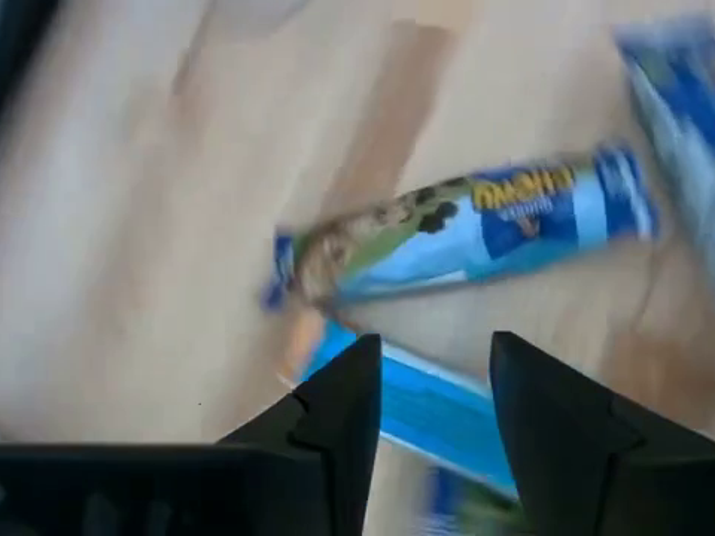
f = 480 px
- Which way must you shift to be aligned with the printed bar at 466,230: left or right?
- Right
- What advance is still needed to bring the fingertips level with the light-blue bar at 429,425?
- 2.7 centimeters
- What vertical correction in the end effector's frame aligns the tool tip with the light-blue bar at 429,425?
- 4.0 centimeters down
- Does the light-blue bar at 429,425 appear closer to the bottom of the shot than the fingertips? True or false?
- True
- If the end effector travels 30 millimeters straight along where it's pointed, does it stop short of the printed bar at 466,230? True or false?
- True
